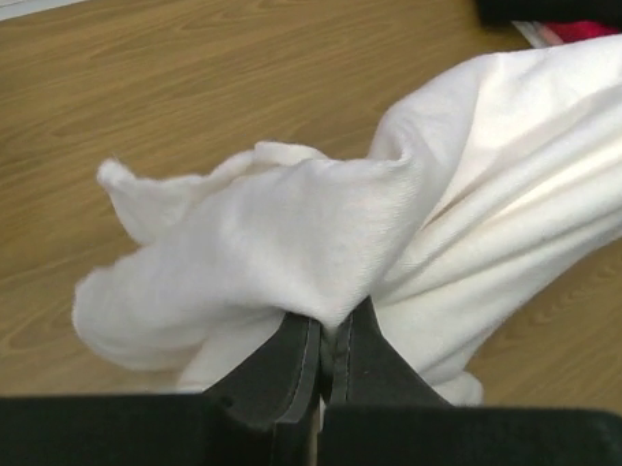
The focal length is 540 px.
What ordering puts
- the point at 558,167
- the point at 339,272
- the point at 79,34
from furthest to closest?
the point at 79,34 > the point at 558,167 > the point at 339,272

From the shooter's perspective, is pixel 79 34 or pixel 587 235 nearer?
pixel 587 235

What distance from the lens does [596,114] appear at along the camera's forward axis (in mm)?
145

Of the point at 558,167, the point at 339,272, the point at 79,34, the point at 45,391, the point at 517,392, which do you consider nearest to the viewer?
the point at 339,272

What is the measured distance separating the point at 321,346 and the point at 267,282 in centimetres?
2.9

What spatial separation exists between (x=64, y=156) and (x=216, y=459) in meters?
0.531

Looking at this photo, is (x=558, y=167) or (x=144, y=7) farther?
(x=144, y=7)

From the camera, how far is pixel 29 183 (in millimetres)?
502

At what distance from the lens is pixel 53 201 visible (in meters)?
0.500

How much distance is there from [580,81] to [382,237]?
9.0 cm

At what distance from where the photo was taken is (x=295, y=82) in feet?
1.924

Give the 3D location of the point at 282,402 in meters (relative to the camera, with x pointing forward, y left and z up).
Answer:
(0.072, 0.004, -0.023)

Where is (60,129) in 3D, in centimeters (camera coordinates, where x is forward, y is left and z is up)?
(52.6, 23.5, 9.8)

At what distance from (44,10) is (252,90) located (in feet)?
0.740

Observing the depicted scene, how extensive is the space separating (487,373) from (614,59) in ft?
1.310

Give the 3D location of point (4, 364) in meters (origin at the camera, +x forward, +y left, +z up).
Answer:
(0.448, 0.243, -0.105)

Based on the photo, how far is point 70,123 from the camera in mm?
529

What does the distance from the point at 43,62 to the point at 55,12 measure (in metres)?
0.062

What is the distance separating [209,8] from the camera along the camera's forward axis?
60.3 centimetres

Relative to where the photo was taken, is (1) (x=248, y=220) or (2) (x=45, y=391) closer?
(1) (x=248, y=220)

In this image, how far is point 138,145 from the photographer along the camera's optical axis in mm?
532

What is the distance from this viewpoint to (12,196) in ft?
1.627

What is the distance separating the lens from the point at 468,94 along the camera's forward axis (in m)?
0.156
